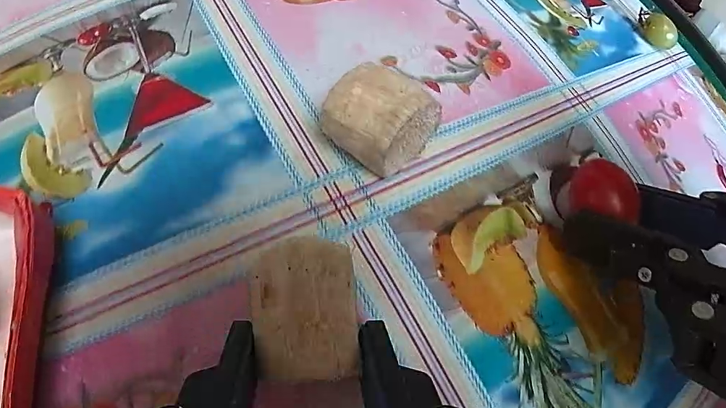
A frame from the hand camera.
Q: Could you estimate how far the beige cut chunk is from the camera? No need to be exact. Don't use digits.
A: Eleven centimetres
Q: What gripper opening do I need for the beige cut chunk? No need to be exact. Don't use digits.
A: Three centimetres
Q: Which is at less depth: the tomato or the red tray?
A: The red tray
